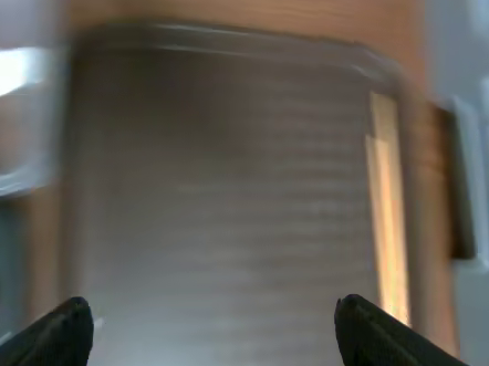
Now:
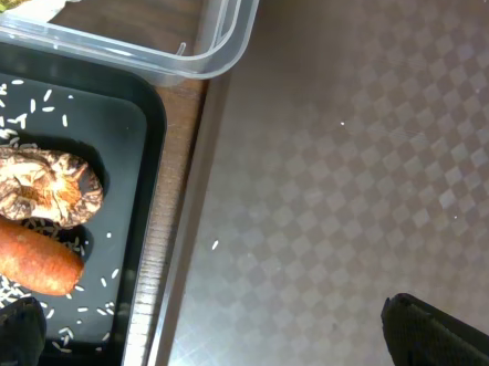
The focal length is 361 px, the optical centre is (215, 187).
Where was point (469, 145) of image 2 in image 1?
[318, 178]
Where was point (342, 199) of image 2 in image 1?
[218, 250]
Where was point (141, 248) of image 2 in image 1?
hidden
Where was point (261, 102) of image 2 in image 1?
[124, 184]
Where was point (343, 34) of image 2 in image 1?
[183, 115]
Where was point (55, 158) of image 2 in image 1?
out of view
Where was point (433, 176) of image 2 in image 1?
[294, 211]
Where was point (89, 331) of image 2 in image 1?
out of view
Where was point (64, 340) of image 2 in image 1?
out of view
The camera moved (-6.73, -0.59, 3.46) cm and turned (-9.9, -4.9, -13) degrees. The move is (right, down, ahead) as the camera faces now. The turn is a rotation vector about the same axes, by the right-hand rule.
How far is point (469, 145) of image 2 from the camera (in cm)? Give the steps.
Match in image 1: (318, 178)
Lens distortion: small
With the camera's turn undone = (318, 178) rotated by (9.9, 4.9, 13) degrees = (360, 142)
Parallax in x = 360 - 469 = -109 px
Pixels from centre = 360 - 215 = 145 px
Depth = (focal length * move right - pixels from centre * move ahead) / parallax = (361 * (-6.73) - 145 * 3.46) / (-109) = (-2429.53 - 501.7) / (-109) = -2931.23 / (-109) = 26.9 cm
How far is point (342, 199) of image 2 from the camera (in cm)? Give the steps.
Match in image 1: (218, 250)
Lens distortion: small
With the camera's turn undone = (218, 250) rotated by (9.9, 4.9, 13) degrees = (241, 190)
Parallax in x = 241 - 342 = -101 px
Pixels from centre = 241 - 215 = 26 px
Depth = (focal length * move right - pixels from centre * move ahead) / parallax = (361 * (-6.73) - 26 * 3.46) / (-101) = (-2429.53 - 89.96) / (-101) = -2519.49 / (-101) = 24.9 cm
